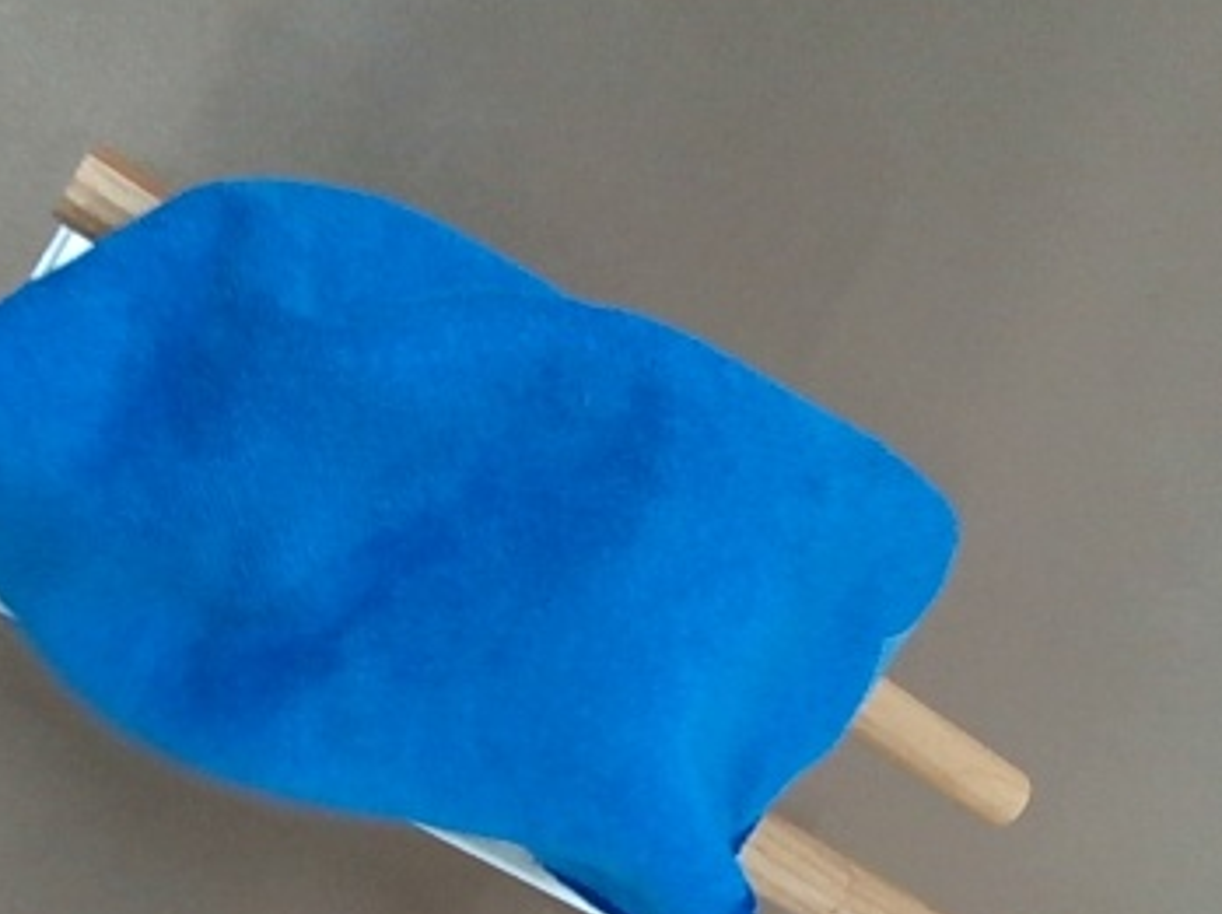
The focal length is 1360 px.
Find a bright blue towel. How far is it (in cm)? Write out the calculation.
Pixel: (432, 541)
Opposite edges: (277, 793), (517, 263)
Apparent size = sqrt((517 - 277)**2 + (793 - 263)**2) = 582 px
Physical size ~ 9.3 cm
Distance = focal length * physical size / apparent size = 1360 * 9.3 / 582 = 21.7 cm
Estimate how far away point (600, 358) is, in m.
0.21
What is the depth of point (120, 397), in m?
0.19
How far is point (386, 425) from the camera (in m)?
0.20
